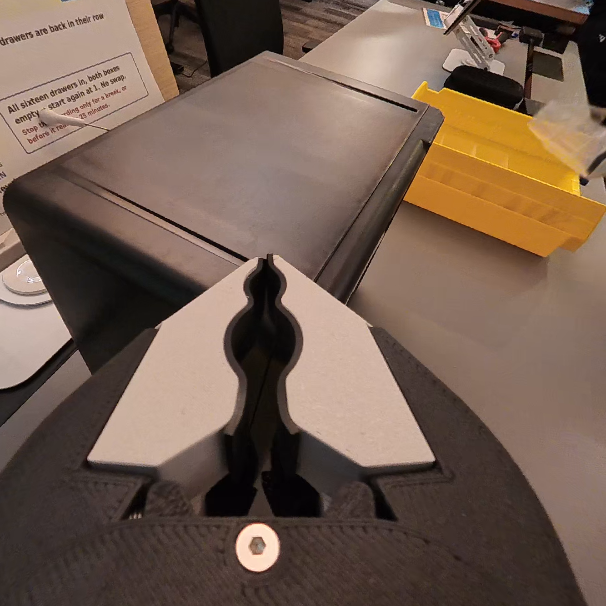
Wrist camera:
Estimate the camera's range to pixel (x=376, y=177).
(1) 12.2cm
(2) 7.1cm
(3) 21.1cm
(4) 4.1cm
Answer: 3
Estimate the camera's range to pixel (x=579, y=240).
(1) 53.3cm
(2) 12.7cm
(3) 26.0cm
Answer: 1
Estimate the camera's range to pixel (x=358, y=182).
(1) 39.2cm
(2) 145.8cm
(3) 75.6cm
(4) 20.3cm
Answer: 4
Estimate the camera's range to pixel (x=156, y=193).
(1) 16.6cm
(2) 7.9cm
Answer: 1
